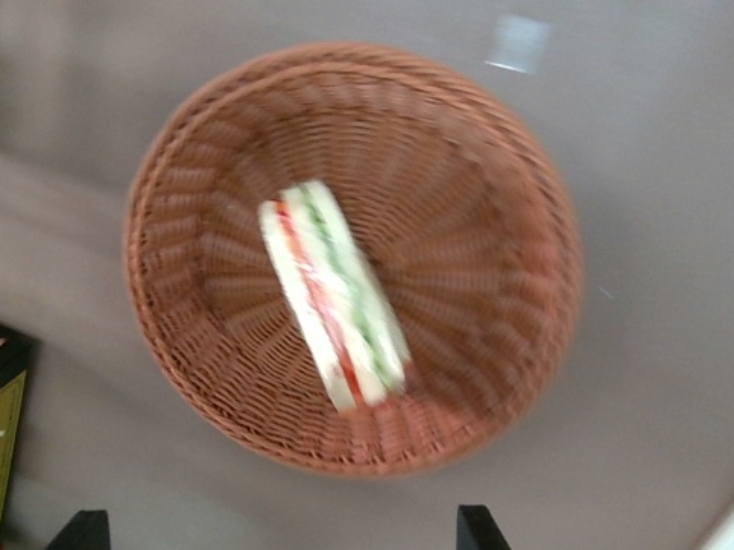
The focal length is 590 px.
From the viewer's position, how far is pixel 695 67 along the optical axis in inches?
14.64

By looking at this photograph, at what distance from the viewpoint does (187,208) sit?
407 mm

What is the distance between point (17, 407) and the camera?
0.47 meters

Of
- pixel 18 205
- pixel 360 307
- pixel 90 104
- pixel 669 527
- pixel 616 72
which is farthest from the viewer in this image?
pixel 669 527

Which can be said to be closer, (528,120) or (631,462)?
(528,120)

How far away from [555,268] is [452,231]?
0.08 m

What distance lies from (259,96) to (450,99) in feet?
0.37

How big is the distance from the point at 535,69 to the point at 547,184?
8.3 centimetres

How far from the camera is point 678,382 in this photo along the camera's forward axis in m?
0.44

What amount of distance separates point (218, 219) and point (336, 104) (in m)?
0.12

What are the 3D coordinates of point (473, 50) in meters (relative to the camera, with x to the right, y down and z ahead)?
(0.066, -0.140, 0.380)

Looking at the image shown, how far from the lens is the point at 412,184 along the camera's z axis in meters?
0.40

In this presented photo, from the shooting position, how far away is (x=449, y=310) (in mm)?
428

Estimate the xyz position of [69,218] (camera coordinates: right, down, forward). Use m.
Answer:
(-0.233, -0.045, 0.446)

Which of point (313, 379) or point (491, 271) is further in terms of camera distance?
point (313, 379)

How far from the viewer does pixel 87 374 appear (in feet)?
1.62

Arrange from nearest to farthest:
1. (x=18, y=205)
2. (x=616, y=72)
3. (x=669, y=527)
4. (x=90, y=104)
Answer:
1. (x=616, y=72)
2. (x=90, y=104)
3. (x=18, y=205)
4. (x=669, y=527)

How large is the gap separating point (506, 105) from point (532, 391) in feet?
0.60

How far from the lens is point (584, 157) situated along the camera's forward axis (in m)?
0.40

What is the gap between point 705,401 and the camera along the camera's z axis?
17.40 inches

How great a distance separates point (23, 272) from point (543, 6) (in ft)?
1.42

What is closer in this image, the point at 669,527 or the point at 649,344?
the point at 649,344

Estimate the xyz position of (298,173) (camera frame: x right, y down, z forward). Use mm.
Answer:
(-48, -70, 410)
